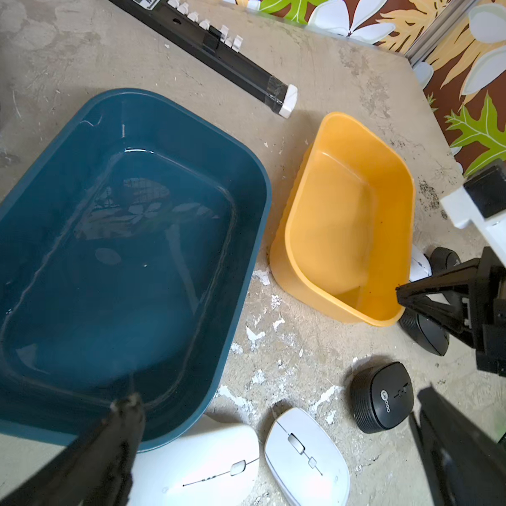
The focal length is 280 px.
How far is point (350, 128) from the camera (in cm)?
38.8
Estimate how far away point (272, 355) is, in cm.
29.3
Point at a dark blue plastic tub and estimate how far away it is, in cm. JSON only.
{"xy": [87, 301], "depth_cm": 23.1}
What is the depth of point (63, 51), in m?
0.29
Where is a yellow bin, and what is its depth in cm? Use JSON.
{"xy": [343, 241], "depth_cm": 38.6}
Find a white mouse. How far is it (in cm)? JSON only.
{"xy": [306, 462], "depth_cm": 24.9}
